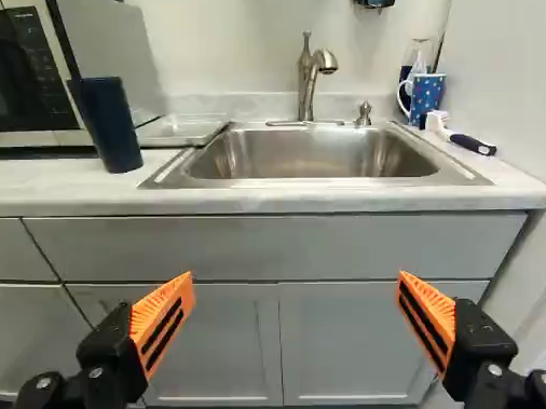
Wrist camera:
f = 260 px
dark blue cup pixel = (x=111, y=125)
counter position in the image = (x=369, y=201)
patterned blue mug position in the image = (x=425, y=98)
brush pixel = (x=467, y=142)
